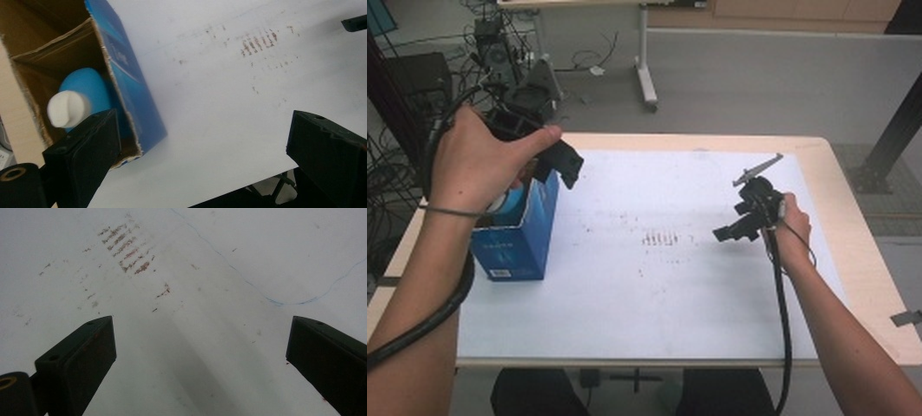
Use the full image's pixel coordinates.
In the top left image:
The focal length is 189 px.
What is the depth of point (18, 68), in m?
0.20
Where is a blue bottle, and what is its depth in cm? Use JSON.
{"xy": [87, 92], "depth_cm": 18.8}
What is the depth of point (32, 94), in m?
0.20
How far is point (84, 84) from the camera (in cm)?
19.3
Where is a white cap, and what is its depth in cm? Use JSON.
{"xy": [68, 107], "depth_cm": 15.5}
